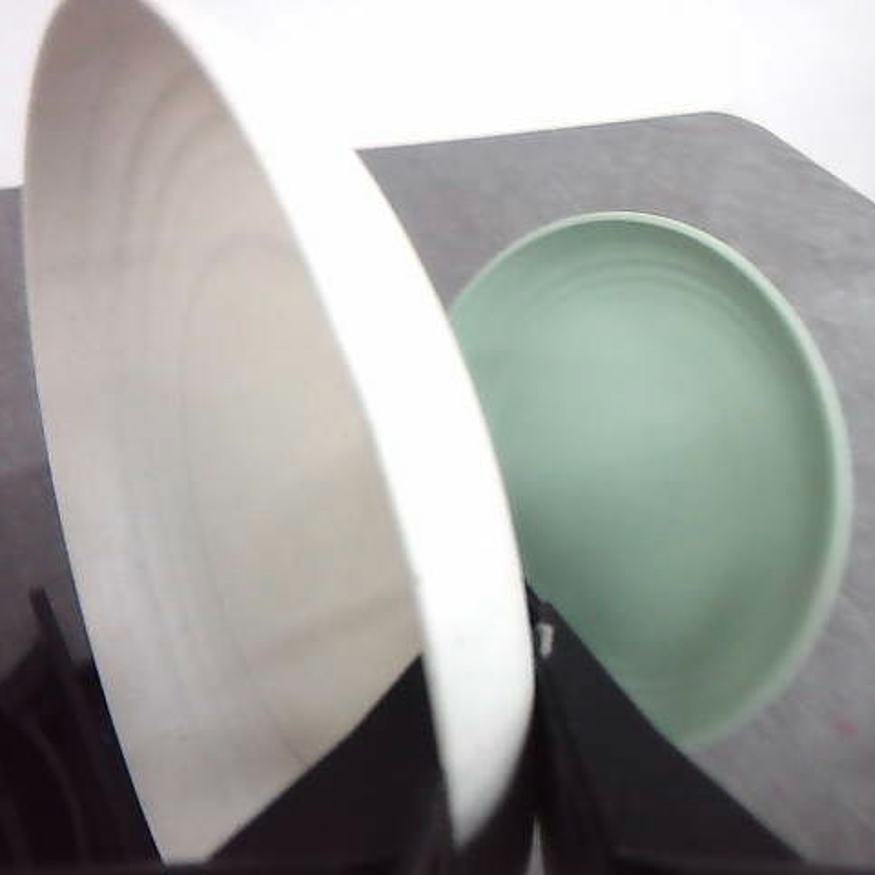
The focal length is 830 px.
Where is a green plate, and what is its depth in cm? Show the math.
Position in the image: (658, 401)
Opposite edges: (601, 213), (748, 713)
Apparent span = sqrt((748 - 601)^2 + (713 - 213)^2) = 521 px
Actual span ≈ 18.6 cm
Distance = focal length * actual span / apparent span = 830 * 18.6 / 521 = 29.6 cm
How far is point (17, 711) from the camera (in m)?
0.284
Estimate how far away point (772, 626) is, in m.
0.269
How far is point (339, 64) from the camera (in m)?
0.617
